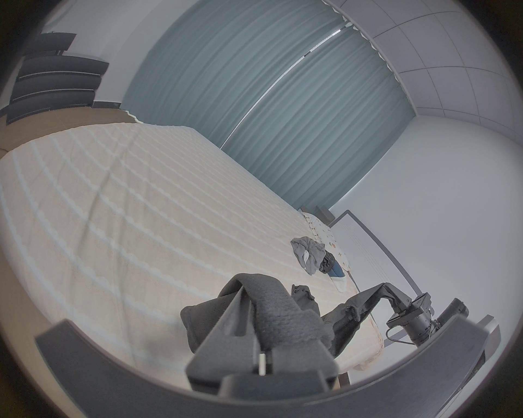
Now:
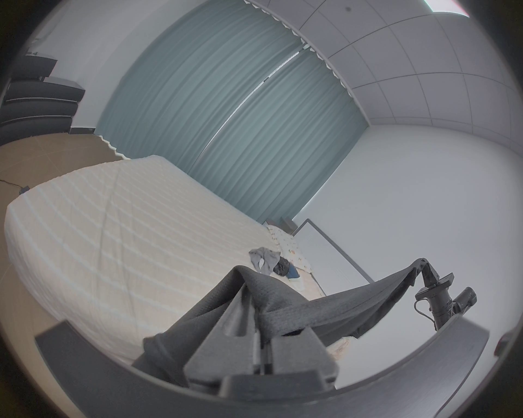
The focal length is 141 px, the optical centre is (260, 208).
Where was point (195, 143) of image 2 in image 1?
[229, 116]
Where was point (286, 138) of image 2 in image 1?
[330, 117]
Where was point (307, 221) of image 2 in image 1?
[347, 213]
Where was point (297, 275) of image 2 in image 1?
[341, 273]
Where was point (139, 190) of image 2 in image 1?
[162, 154]
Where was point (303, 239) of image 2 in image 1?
[340, 232]
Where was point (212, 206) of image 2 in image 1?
[248, 183]
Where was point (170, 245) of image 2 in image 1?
[198, 223]
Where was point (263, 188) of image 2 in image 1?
[301, 171]
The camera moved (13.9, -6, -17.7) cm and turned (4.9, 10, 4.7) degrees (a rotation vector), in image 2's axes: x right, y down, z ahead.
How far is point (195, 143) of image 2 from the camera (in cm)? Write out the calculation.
Same point in image 1: (229, 116)
Lens distortion: too large to triangulate
Depth by eye ≈ 155.2 cm
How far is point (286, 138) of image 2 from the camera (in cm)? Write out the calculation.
Same point in image 1: (330, 117)
Lens distortion: too large to triangulate
Depth by eye ≈ 177.2 cm
